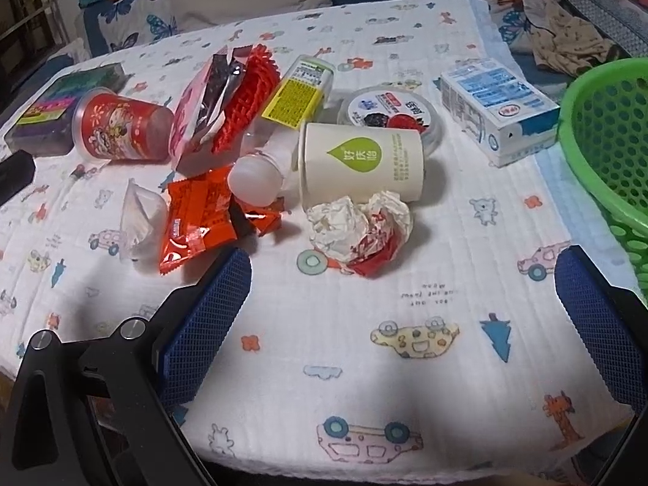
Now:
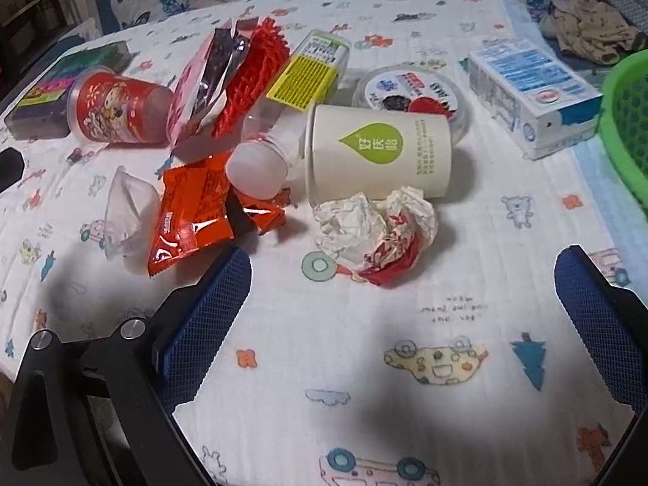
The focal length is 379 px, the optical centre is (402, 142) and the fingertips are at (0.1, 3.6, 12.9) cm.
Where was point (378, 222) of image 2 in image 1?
[362, 220]
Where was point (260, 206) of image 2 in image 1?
[259, 212]
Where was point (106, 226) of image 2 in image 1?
[114, 235]
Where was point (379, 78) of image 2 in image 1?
[361, 97]
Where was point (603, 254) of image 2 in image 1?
[560, 245]
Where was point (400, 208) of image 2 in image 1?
[380, 207]
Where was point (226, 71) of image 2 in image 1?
[223, 94]
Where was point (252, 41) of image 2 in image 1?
[247, 66]
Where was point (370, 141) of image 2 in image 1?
[353, 153]
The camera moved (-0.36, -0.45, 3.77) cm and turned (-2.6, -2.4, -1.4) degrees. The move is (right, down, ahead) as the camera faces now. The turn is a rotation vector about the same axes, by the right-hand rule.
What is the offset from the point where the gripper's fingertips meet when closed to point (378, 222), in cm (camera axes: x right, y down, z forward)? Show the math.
Same point in image 1: (362, 220)
Lens distortion: small
Without the rotation = (362, 220) rotated by (2.6, 2.4, 1.4) degrees = (377, 201)
Shift in y = 201 − 222 = -21 px
Pixels from centre = 201 − 142 = 59 px
Depth = (focal length × move down − pixels from centre × move ahead) / shift = (379 × (-0.45) − 59 × 3.77) / (-21) = (-170.55 − 222.43) / (-21) = -392.98 / (-21) = 18.7 cm
Right of the camera = (x − centre x) × depth / focal length = (378 − 402) × 18.7 / 379 = -1.2 cm
Down from the camera = (y − centre y) × depth / focal length = (222 − 142) × 18.7 / 379 = 3.9 cm
Offset = (right, down, depth) − fingertips = (-1.2, 3.9, 18.7) − (0.1, 3.6, 12.9) = (-1.3, 0.3, 5.8) cm
Between the fingers? no
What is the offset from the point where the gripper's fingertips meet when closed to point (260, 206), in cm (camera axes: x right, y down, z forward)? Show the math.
Same point in image 1: (259, 212)
Lens distortion: too large to triangulate
Depth ≈ 22.3 cm
Right of the camera ≈ -8.9 cm
Down from the camera ≈ 4.0 cm
Offset = (right, down, depth) − fingertips = (-8.9, 4.0, 22.3) − (0.1, 3.6, 12.9) = (-9.0, 0.4, 9.4) cm
Between the fingers? no
